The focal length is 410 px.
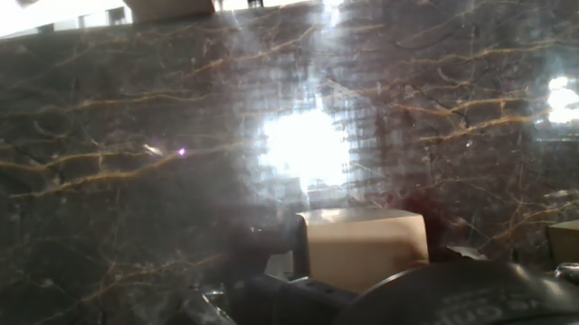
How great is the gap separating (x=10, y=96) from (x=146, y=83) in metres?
0.084

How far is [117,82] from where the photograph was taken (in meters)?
0.259

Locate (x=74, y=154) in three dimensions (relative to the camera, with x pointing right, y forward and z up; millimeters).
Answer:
(-137, 255, 6)

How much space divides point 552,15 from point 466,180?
0.415 ft

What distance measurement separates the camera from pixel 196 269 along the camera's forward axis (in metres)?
0.253

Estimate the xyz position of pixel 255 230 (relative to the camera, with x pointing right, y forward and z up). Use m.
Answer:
(-0.025, 0.256, -0.041)

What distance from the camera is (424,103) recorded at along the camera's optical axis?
0.266 m

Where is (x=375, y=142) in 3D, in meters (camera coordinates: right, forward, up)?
(0.052, 0.263, 0.015)

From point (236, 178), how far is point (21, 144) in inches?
5.28

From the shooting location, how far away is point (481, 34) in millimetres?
271

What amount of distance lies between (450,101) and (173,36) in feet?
0.603

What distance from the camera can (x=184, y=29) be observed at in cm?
26.4

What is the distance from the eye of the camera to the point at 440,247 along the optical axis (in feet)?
0.847

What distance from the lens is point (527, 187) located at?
265 millimetres

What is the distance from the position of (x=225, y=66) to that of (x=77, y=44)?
9.4 centimetres

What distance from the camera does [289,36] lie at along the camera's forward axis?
0.873ft

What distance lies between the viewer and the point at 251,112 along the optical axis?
10.29 inches

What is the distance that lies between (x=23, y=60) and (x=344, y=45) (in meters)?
0.204
